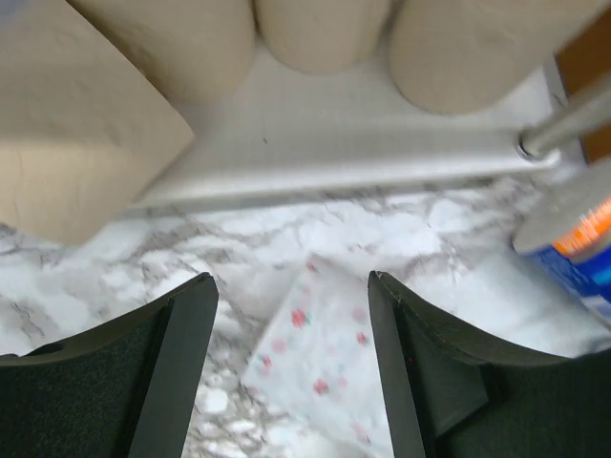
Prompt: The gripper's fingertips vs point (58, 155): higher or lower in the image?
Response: Lower

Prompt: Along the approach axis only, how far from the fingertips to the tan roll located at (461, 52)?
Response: Approx. 15.1 centimeters

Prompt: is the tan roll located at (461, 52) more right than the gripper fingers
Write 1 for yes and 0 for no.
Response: 1

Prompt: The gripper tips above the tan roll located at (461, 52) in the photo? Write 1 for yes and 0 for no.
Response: 0

